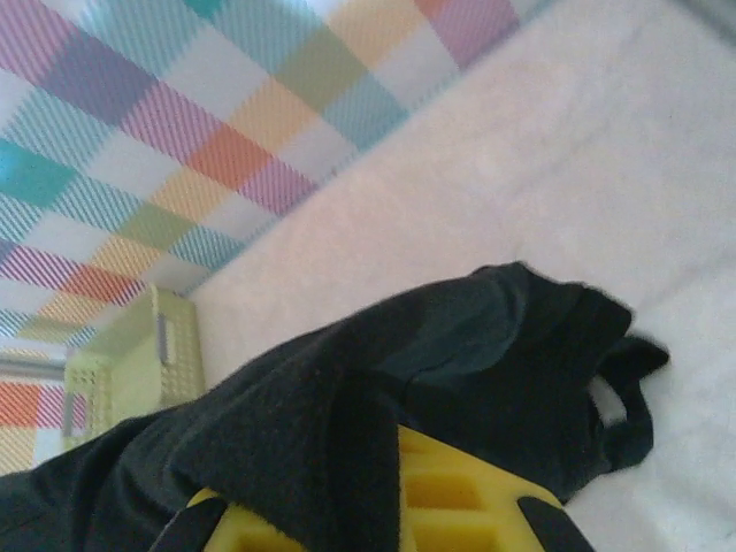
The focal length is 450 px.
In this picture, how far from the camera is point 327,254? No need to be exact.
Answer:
Around 63 cm.
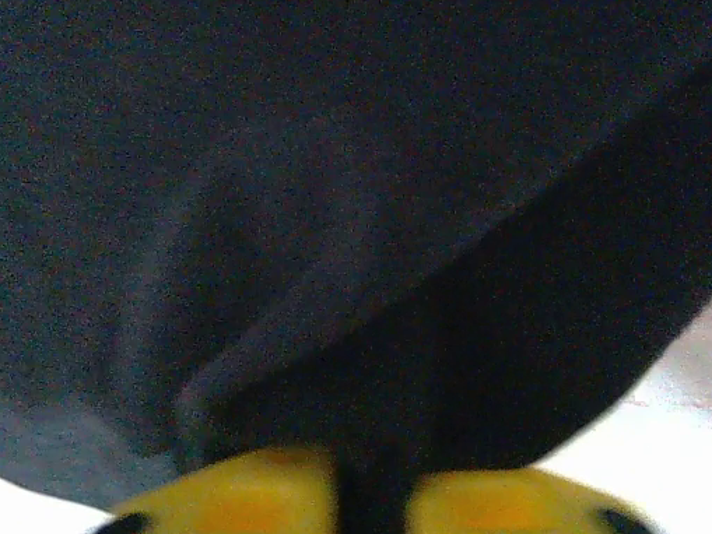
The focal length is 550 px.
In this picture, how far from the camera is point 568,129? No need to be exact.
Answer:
Around 7 cm.
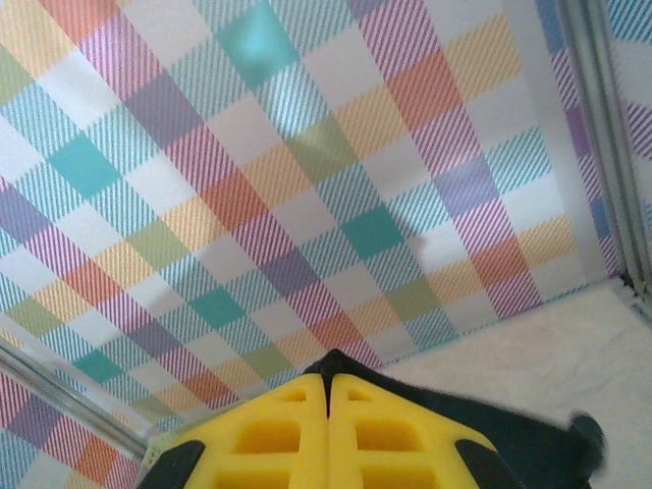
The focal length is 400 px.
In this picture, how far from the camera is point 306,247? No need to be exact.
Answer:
Around 73 cm.
